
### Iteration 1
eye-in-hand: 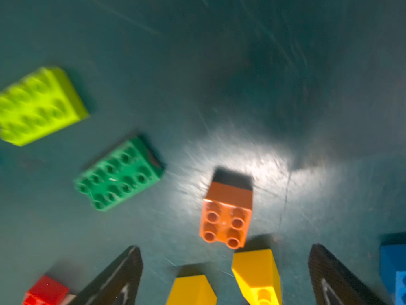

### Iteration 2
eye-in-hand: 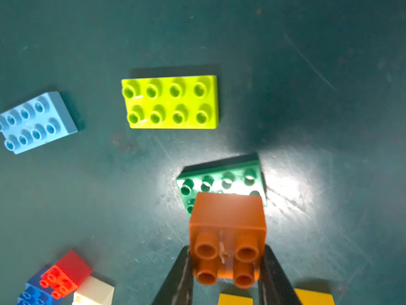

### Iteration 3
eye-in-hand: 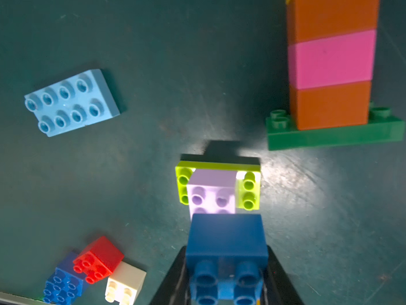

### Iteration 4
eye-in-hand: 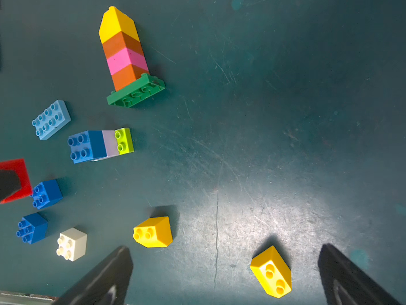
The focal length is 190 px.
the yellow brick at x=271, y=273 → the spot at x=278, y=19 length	244 millimetres.
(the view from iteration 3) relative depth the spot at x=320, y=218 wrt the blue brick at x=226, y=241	70 millimetres.
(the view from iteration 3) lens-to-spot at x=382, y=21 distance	94 millimetres.
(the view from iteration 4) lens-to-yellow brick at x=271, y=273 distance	191 millimetres.
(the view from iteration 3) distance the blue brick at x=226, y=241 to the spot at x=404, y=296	200 millimetres.
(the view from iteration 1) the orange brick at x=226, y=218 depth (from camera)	130 millimetres.
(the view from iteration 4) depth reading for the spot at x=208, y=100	234 millimetres.
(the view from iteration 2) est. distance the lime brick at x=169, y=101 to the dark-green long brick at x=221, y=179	61 millimetres.
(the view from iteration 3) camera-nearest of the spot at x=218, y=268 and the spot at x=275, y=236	The spot at x=218, y=268.
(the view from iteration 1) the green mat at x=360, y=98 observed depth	99 millimetres.
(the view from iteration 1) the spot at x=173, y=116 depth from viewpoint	131 millimetres.
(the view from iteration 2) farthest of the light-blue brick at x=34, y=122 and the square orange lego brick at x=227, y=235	The light-blue brick.
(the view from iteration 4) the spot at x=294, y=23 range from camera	193 millimetres.
